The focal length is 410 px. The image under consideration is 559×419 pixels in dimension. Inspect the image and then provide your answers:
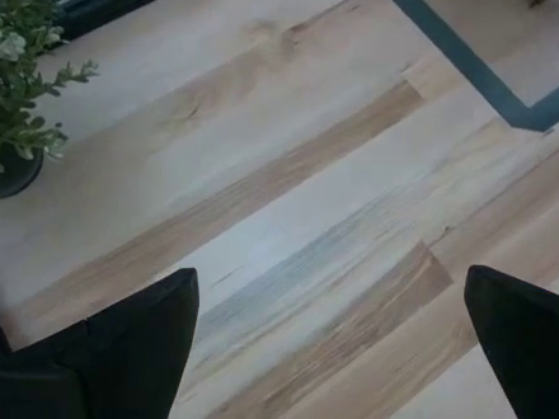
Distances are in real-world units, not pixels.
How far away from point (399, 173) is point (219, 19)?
219mm

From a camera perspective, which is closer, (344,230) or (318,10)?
(344,230)

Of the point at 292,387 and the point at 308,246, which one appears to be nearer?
the point at 292,387

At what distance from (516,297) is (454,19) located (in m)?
0.389

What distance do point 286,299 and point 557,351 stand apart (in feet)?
0.798

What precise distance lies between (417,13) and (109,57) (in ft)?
0.952

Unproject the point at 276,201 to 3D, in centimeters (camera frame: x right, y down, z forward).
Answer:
(-0.2, -0.6, 33.1)

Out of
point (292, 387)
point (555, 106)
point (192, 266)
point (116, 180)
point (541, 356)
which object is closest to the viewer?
point (541, 356)

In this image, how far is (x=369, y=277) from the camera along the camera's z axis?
12.30 inches

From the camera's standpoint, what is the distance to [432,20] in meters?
0.391

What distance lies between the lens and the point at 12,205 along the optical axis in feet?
1.073

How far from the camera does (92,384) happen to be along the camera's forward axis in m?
0.062

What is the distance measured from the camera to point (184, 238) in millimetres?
321

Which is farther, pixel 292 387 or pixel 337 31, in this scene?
pixel 337 31

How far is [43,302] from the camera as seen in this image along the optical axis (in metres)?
0.304

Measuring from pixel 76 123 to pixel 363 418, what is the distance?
0.322m

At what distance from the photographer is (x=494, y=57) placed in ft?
1.245

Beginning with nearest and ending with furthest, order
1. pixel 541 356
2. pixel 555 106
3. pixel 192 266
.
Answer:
pixel 541 356, pixel 192 266, pixel 555 106

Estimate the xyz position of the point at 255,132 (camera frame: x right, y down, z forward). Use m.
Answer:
(-0.019, -0.065, 0.350)

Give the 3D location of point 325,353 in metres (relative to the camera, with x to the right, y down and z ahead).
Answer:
(0.034, 0.104, 0.295)

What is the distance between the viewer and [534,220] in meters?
0.329

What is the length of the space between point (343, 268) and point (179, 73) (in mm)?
222

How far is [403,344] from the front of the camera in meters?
0.297
